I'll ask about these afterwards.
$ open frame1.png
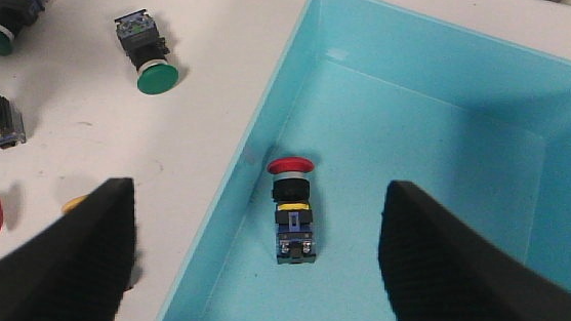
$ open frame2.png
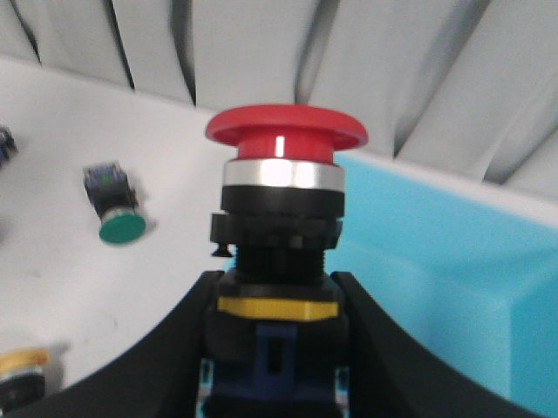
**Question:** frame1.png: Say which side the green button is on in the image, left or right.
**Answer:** left

